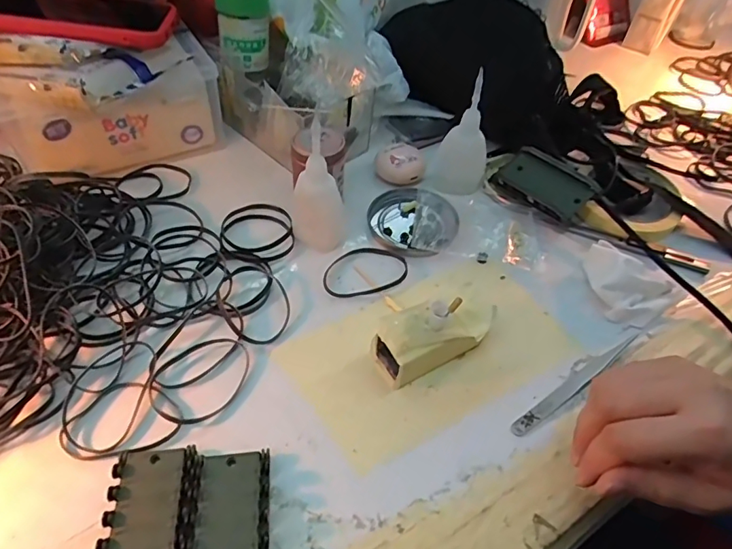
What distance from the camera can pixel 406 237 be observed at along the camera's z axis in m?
0.435

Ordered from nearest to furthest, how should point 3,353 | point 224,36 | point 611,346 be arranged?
point 3,353
point 611,346
point 224,36

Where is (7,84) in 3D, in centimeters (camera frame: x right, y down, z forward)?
(-27.4, -14.5, 38.3)

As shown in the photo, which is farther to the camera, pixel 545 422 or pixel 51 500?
pixel 545 422

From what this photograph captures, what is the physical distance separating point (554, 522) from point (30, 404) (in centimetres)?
33.0

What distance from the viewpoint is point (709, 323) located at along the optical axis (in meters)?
0.385

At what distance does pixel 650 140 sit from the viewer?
0.567m

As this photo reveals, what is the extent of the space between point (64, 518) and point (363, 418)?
177 mm

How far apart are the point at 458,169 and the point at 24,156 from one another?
1.233ft

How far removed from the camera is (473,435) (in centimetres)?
32.2

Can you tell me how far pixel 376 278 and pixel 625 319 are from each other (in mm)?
196

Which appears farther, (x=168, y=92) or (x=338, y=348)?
(x=168, y=92)

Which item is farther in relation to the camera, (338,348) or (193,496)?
(338,348)

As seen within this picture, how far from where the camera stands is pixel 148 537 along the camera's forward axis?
26.3cm

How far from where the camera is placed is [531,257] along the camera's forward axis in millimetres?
423

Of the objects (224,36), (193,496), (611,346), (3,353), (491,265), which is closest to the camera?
(193,496)

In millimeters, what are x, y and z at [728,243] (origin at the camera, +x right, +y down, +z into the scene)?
(329, -28, 453)

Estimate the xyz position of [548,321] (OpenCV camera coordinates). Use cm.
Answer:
(14.2, 3.7, 38.9)

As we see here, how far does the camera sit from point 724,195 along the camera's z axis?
0.503 meters

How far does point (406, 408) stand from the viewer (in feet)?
1.088

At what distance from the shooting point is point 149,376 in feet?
1.088

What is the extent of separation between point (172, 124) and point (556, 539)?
0.443 metres

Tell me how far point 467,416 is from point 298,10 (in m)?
0.397
